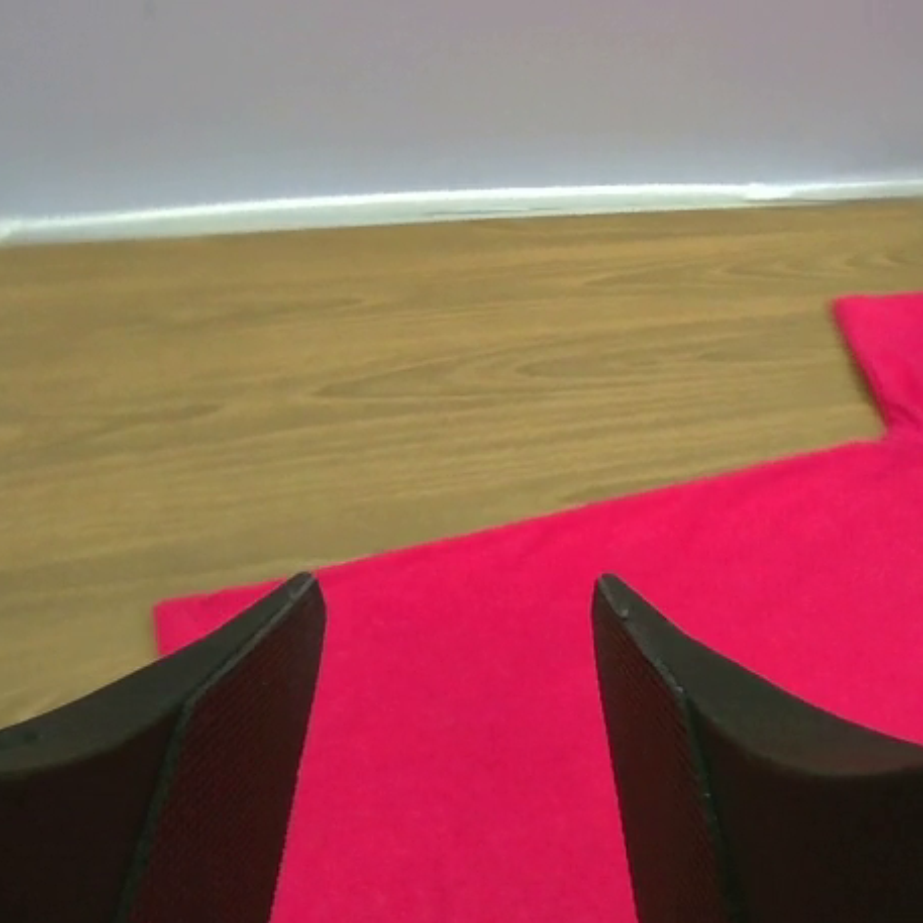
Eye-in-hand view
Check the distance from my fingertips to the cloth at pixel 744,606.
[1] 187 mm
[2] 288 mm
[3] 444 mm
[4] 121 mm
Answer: 2
